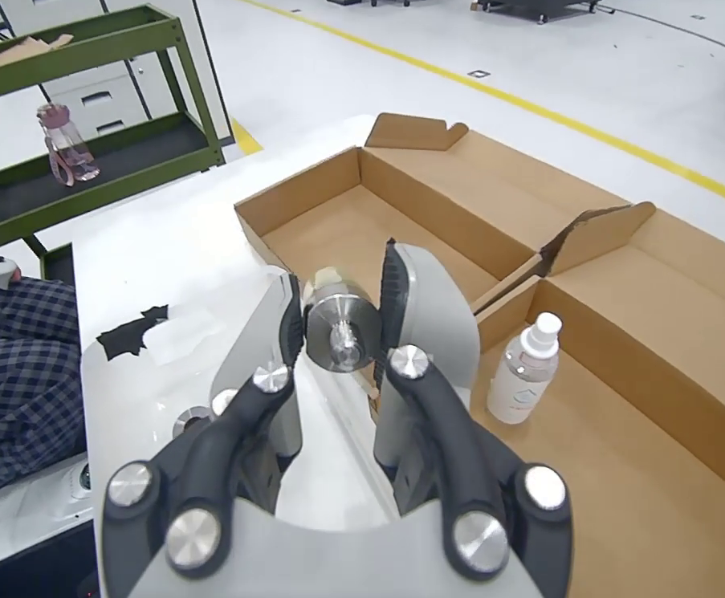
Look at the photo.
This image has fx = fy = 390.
(1) Say the depth of the bottle at pixel [523, 373].
Solution: 0.290 m.
(2) Less than 0.9 m from the camera: is that where the spot at [7, 153] is?
Solution: No.
(3) Depth check: is the spot at [692, 396] in front of the spot at [452, 91] from the camera's point of view?
Solution: Yes.
